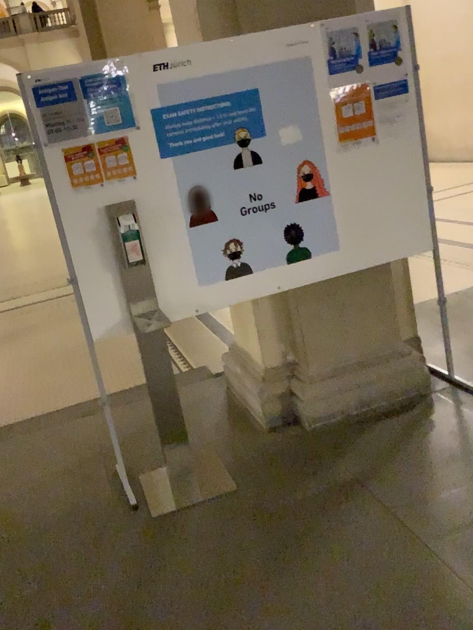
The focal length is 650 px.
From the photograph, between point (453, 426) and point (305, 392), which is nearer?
point (453, 426)

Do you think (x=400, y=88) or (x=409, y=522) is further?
(x=400, y=88)

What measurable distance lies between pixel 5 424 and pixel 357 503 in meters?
2.52

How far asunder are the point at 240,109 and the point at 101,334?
3.95ft

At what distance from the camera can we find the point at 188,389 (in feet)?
13.5

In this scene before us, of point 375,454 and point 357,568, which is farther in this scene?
point 375,454

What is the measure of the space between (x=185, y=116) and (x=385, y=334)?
1.56m

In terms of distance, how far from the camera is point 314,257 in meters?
3.20

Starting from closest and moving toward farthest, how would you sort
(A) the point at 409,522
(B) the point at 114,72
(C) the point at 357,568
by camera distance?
(C) the point at 357,568, (A) the point at 409,522, (B) the point at 114,72

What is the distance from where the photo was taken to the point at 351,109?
10.1ft

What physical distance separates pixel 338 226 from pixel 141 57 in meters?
1.23

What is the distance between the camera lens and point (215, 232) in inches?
119

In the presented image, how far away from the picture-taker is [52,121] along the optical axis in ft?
8.78

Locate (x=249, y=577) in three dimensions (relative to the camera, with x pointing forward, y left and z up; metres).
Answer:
(2.39, -0.05, -0.94)

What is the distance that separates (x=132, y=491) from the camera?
3.08 m

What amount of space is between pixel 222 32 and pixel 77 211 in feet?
3.62

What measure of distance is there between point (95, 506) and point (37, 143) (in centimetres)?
166

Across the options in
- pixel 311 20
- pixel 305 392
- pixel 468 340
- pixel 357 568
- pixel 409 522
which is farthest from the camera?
pixel 468 340

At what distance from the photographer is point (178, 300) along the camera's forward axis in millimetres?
3032

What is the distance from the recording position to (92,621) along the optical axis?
7.65 feet

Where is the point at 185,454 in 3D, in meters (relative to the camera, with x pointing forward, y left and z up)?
(3.35, 0.26, -0.71)

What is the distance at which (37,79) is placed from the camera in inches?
104

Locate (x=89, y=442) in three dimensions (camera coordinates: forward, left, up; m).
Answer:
(3.72, 0.84, -0.72)
